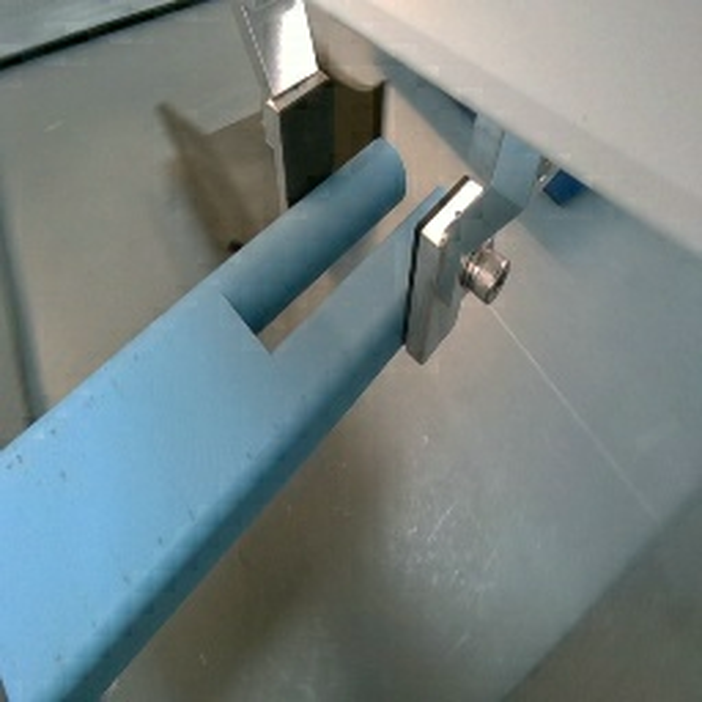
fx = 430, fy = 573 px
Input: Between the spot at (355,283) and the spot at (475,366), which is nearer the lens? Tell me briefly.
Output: The spot at (355,283), it seems.
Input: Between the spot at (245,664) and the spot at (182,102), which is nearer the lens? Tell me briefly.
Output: The spot at (245,664), it seems.
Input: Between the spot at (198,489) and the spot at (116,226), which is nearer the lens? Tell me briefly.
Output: The spot at (198,489), it seems.
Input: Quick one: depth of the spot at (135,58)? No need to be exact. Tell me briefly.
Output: Maybe 382 mm.
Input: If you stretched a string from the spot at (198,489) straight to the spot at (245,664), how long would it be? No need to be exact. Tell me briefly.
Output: Estimated: 107 mm.
